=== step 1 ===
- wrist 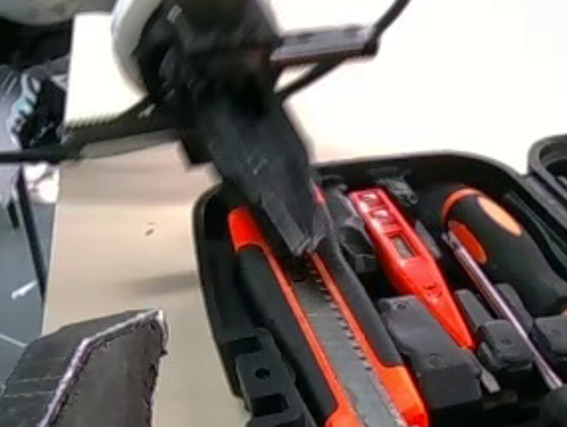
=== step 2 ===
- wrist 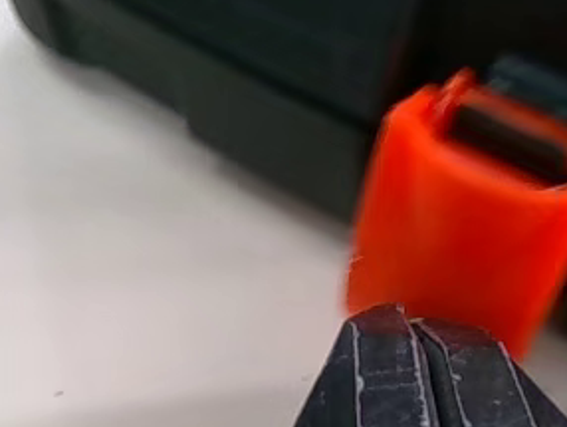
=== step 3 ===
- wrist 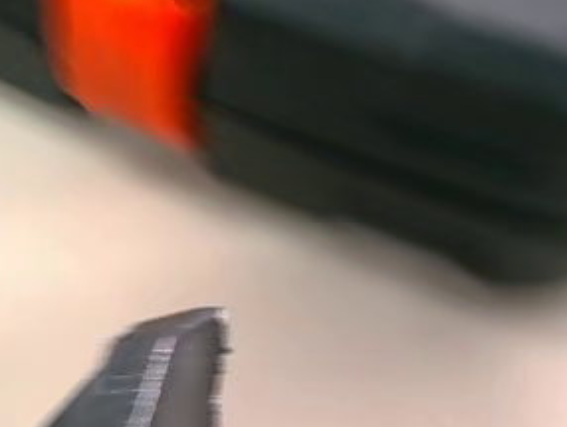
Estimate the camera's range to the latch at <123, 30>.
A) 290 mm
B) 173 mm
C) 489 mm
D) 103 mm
B)
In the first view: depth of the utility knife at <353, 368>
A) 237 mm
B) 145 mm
A)
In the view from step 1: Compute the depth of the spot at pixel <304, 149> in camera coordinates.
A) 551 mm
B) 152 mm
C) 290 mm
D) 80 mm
C)
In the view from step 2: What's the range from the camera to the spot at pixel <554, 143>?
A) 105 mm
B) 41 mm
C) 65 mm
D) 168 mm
A)
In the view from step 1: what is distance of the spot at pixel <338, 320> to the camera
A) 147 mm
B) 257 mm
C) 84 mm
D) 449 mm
B)
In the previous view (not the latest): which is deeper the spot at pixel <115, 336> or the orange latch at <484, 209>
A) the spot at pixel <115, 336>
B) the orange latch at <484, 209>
A)
